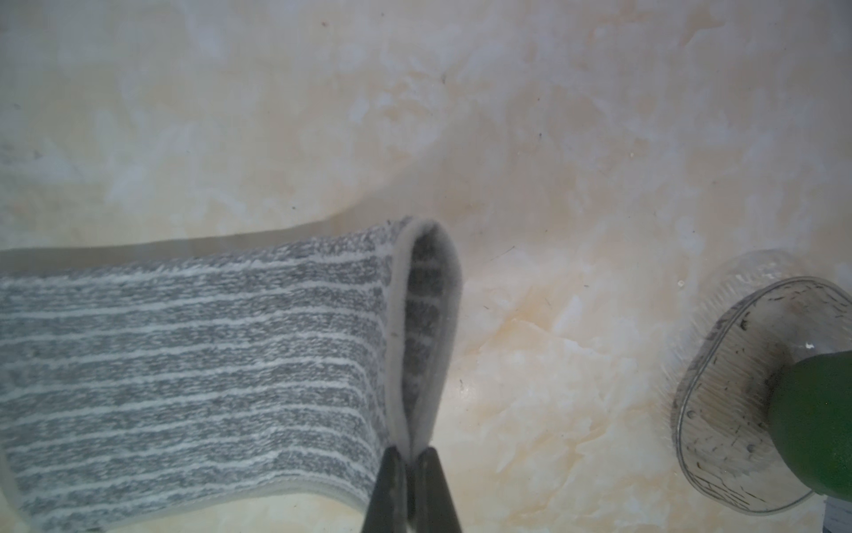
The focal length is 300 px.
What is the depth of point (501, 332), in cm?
17.7
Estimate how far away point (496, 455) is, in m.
0.191
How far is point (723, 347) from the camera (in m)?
0.196
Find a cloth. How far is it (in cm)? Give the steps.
Location: (199, 382)
Edges: (220, 255), (239, 497)
Span in the image = sqrt((239 - 220)^2 + (497 - 255)^2) = 243 px
Actual span: about 12.7 cm
Depth = focal length * actual span / span in the image = 300 * 12.7 / 243 = 15.7 cm
